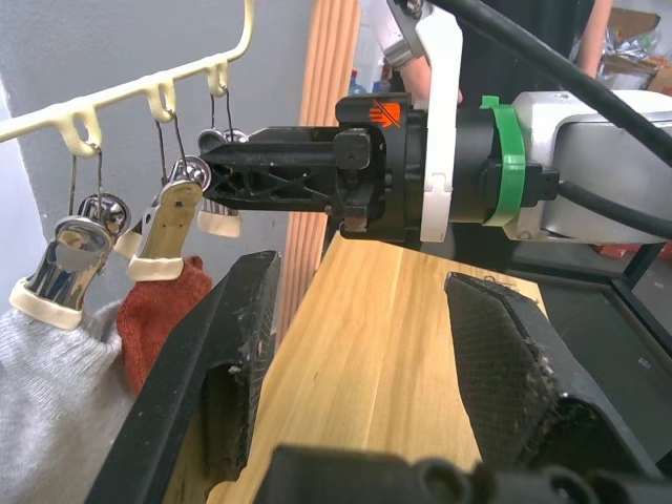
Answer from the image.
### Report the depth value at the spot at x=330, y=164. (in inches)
5.7 inches

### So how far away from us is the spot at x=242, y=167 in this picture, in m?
0.153 meters

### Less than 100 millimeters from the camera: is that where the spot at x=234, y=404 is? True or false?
True

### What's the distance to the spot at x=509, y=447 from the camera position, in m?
0.069 meters

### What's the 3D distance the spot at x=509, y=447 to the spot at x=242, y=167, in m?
0.124 meters

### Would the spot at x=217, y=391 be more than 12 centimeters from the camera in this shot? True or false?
False

